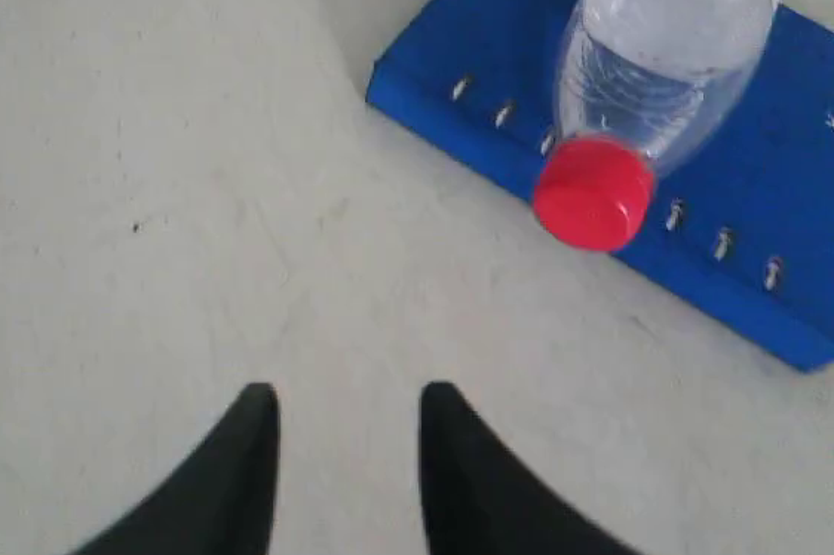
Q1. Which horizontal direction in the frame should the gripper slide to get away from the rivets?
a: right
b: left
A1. b

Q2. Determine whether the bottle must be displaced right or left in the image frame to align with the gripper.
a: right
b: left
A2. b

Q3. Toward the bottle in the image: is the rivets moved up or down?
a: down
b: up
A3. b

